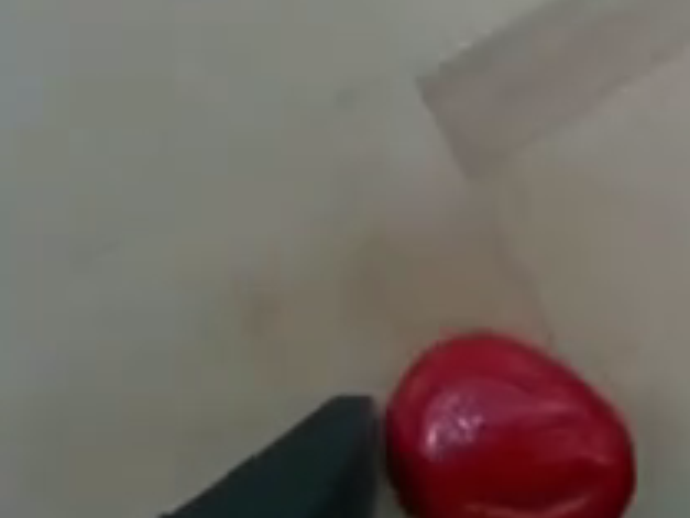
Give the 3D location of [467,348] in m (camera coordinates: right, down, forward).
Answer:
(0.012, 0.008, 0.101)

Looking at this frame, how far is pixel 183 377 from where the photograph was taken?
109mm

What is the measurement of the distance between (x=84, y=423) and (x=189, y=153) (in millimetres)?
29

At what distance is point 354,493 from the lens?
9.1cm

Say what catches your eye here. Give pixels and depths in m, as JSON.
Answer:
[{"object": "red cherry", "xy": [506, 456], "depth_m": 0.095}]

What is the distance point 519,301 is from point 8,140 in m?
0.05

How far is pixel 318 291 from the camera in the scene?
10.9 cm

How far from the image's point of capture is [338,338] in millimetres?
110

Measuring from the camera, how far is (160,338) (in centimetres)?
10.8

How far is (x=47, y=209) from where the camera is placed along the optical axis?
0.10m

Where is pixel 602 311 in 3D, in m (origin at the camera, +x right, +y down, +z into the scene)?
(0.028, 0.006, 0.112)

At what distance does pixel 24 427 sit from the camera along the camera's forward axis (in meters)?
0.11

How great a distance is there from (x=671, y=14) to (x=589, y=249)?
1.01 inches

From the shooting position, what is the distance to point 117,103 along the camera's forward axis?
10.4 centimetres

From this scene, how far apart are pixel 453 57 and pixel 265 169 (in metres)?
0.02
